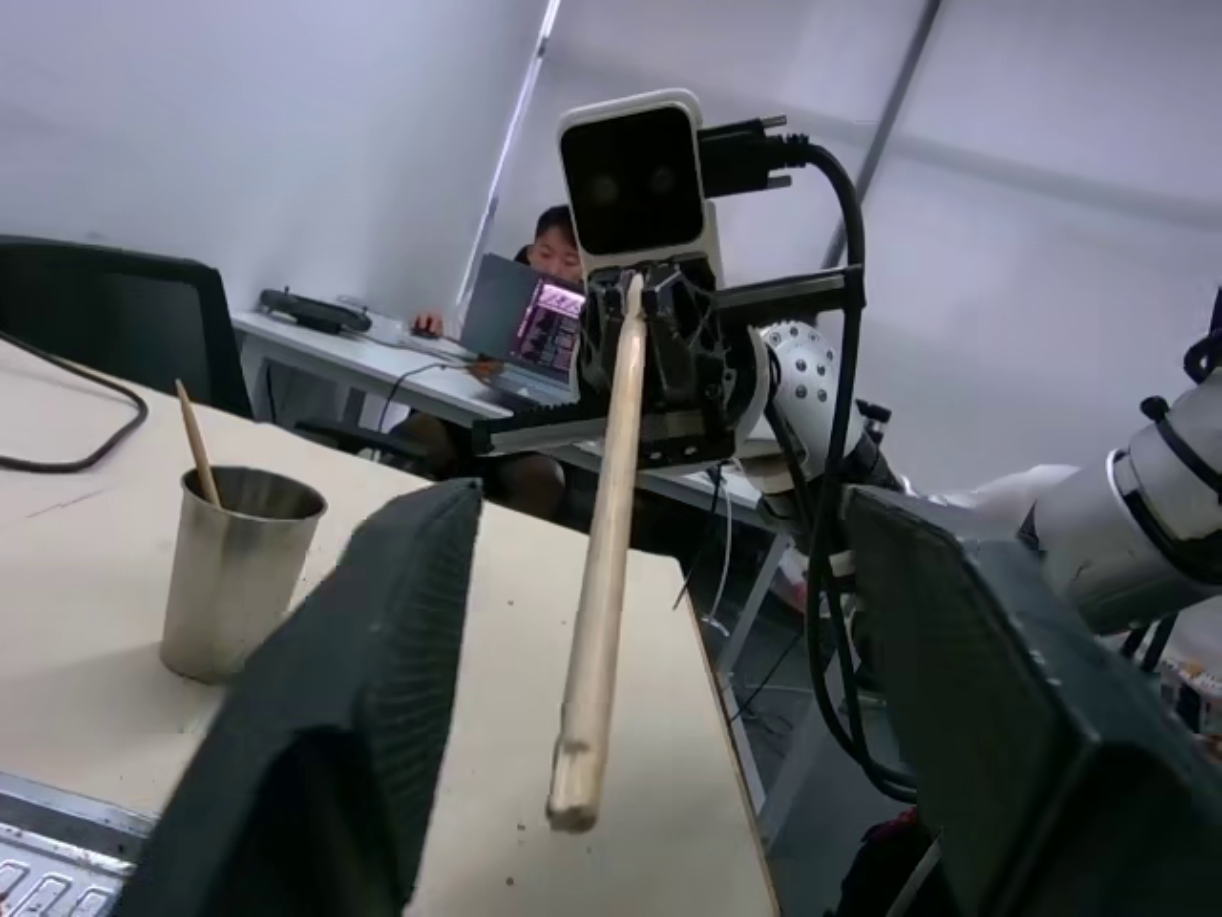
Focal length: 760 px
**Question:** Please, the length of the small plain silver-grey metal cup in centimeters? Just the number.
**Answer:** 9.8

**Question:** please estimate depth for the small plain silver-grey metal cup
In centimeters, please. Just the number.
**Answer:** 33.3

